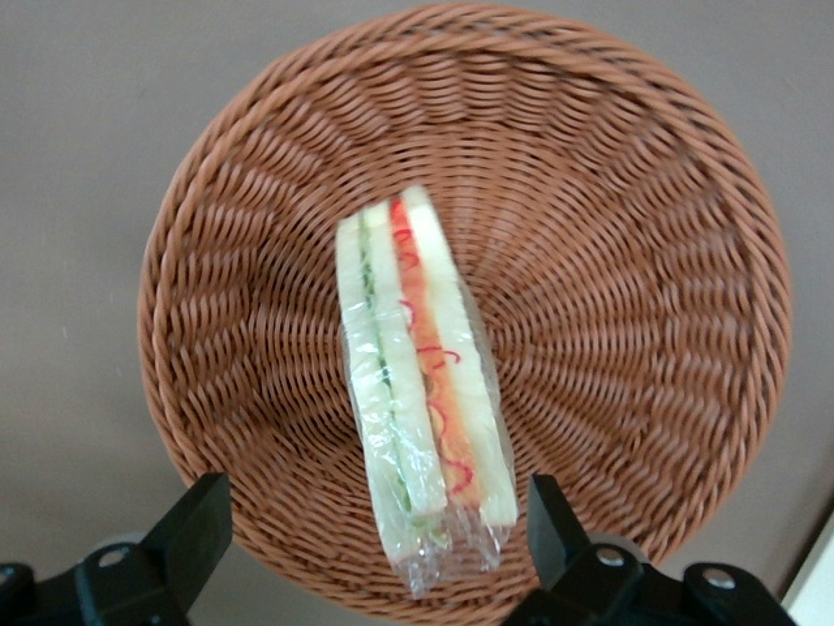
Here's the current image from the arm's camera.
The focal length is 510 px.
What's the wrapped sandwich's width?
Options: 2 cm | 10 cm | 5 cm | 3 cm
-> 5 cm
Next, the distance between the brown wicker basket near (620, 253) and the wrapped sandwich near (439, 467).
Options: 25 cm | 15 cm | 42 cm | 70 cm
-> 15 cm
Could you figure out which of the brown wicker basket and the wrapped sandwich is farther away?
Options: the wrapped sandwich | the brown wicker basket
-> the brown wicker basket
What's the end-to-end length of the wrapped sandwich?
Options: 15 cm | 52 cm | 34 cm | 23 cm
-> 15 cm
